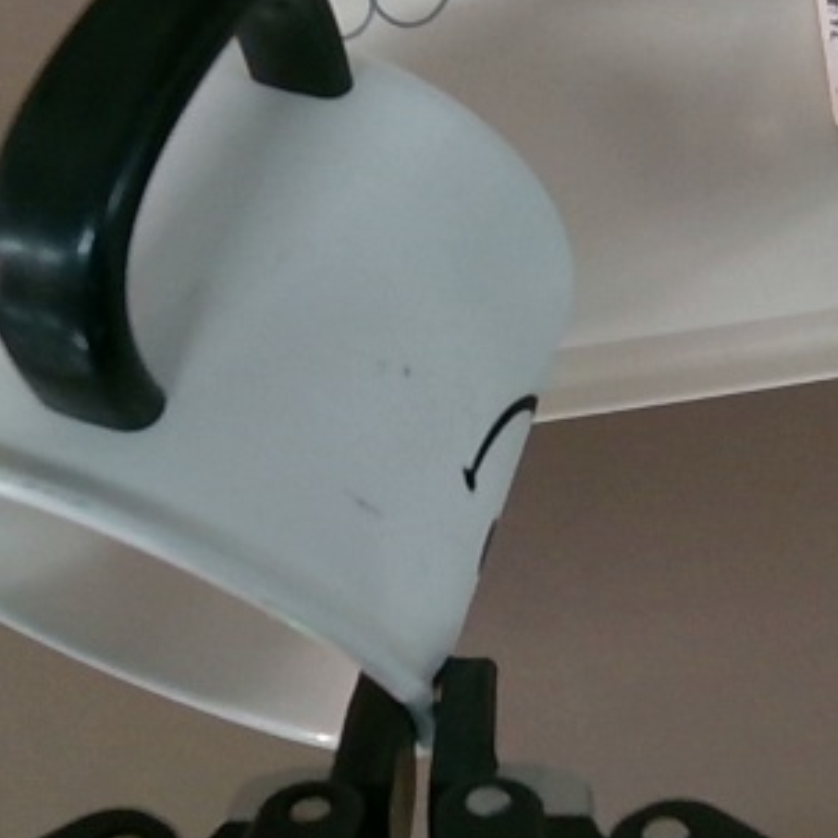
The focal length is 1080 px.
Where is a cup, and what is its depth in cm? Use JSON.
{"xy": [206, 448], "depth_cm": 12.5}
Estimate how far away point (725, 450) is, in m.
0.350
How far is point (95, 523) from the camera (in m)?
0.118
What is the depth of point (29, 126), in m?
0.104
